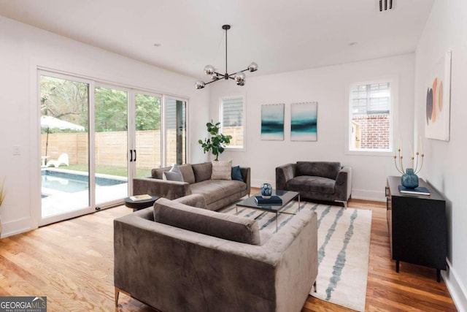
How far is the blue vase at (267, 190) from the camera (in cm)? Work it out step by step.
Edges: (266, 183), (266, 198)
Physical size ≈ 21.3 cm
Size in pixels = 198 - 183 = 15 px
Focal length ≈ 260 px
Depth = focal length * physical size / size in pixels = 260 * 21.3 / 15 = 369.2 cm
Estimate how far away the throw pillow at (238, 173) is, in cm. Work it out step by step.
Edges: (238, 165), (238, 180)
Physical size ≈ 29.5 cm
Size in pixels = 180 - 165 = 15 px
Depth = focal length * physical size / size in pixels = 260 * 29.5 / 15 = 511.3 cm
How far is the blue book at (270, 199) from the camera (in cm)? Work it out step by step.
Edges: (255, 200), (282, 200)
Physical size ≈ 35.7 cm
Size in pixels = 282 - 255 = 27 px
Depth = focal length * physical size / size in pixels = 260 * 35.7 / 27 = 343.8 cm
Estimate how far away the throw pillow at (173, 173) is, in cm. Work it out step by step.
Edges: (162, 177), (183, 177)
Physical size ≈ 32.0 cm
Size in pixels = 183 - 162 = 21 px
Depth = focal length * physical size / size in pixels = 260 * 32.0 / 21 = 396.2 cm
